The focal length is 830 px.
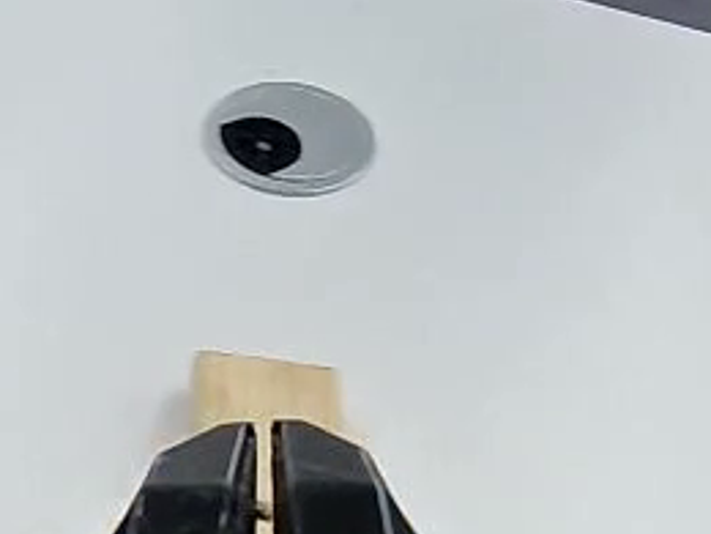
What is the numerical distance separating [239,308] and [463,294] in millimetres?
69

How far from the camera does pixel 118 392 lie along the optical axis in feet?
0.69

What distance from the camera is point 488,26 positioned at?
369 millimetres

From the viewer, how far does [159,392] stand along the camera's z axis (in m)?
0.21

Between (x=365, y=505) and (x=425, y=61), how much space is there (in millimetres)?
294

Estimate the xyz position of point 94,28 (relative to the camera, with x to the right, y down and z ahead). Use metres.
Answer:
(-0.100, -0.090, 0.328)

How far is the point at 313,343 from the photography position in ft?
0.77

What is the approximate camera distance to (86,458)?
196 millimetres

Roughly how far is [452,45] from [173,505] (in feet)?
1.03

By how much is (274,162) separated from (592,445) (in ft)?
0.45

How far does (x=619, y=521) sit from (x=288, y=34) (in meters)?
0.22

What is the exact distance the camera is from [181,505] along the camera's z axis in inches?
2.65

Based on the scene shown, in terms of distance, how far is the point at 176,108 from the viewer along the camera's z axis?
303mm

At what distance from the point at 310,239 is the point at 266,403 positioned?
0.275ft

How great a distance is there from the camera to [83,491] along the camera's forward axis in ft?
0.62

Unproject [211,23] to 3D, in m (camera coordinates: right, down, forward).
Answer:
(-0.057, -0.094, 0.341)

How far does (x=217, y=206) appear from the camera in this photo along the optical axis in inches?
10.64

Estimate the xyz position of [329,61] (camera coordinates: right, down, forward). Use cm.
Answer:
(-1.1, -7.7, 33.5)
